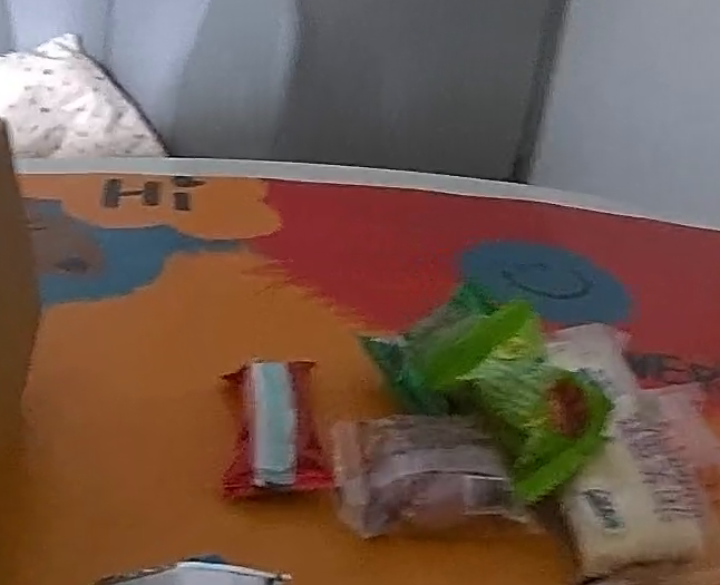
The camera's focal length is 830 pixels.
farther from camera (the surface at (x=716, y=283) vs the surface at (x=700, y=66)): the surface at (x=700, y=66)
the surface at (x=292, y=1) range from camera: 93 cm
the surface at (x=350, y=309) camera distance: 37 cm
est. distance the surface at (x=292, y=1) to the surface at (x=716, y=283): 63 cm
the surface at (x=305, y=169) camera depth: 53 cm
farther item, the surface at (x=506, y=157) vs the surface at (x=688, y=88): the surface at (x=506, y=157)
